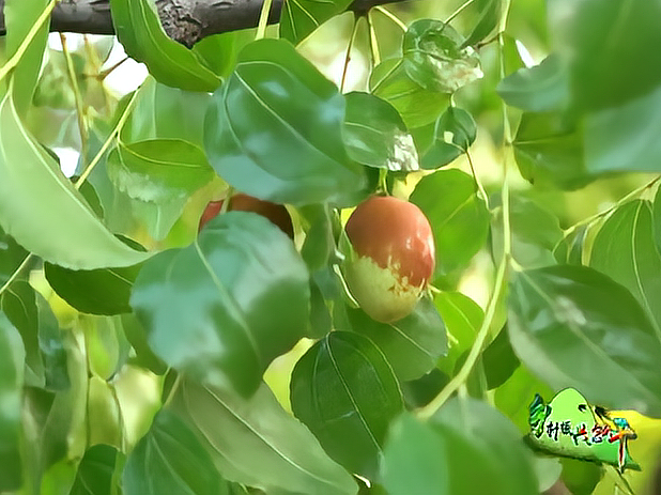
camera to the thin stem at pixel (500,271) distance pls
29.4 cm
Which is further off, the green leaf at pixel (36,197) or the spot at pixel (94,299)?
the spot at pixel (94,299)
depth from camera for the spot at pixel (80,21)
37.8 cm
How far does the camera sit from the ripening jujube with red blush at pixel (388,257)?
32.7 cm
How far apart are the spot at pixel (592,49) and the thin stem at pixel (500,271) in real space, point to point?
8.7 cm
